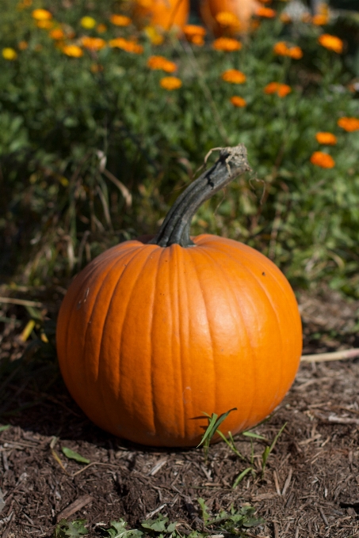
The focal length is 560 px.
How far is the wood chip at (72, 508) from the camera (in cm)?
198.2
